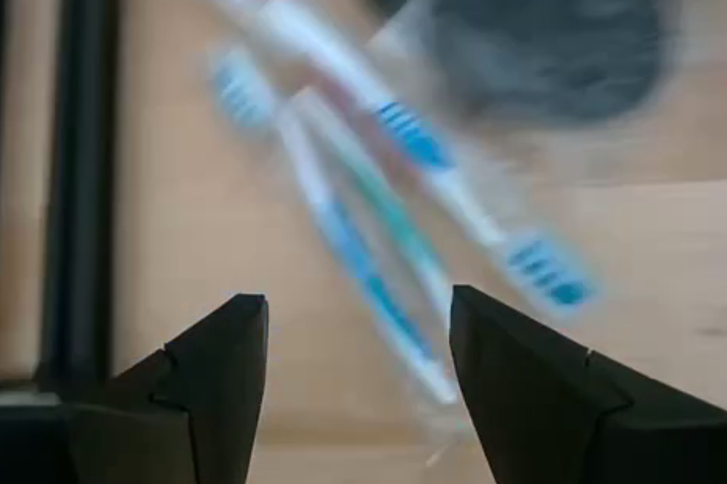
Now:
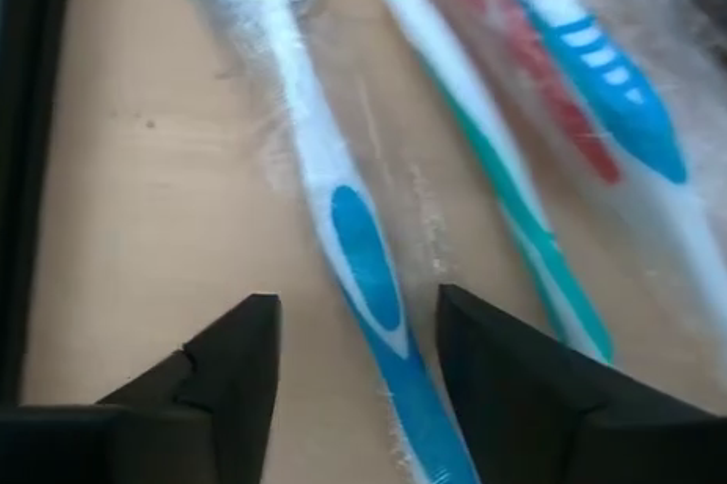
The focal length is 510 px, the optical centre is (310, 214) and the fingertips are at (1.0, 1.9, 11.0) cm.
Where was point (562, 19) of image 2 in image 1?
[379, 106]
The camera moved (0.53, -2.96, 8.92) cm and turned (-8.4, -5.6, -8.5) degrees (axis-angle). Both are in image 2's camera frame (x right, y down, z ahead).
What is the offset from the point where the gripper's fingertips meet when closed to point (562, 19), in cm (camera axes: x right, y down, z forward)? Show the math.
In image 1: (379, 106)
Lens distortion: small
Without the rotation = (379, 106) rotated by (8.4, 5.6, 8.5) degrees = (457, 38)
Shift in x = 457 - 562 = -105 px
Pixels from centre = 457 - 310 = 147 px
Depth = (focal length * move right - pixels from centre * move ahead) / shift = (510 * 0.53 - 147 * 8.92) / (-105) = (270.3 - 1311.24) / (-105) = -1040.94 / (-105) = 9.9 cm
Right of the camera = (x - centre x) * depth / focal length = (562 - 310) * 9.9 / 510 = 4.9 cm
Down from the camera = (y - centre y) * depth / focal length = (19 - 214) * 9.9 / 510 = -3.8 cm
From the fingertips = (right, down, depth) - fingertips = (4.9, -3.8, 9.9) - (1.0, 1.9, 11.0) = (3.9, -5.7, -1.1) cm
Is that point where the fingertips would close? no
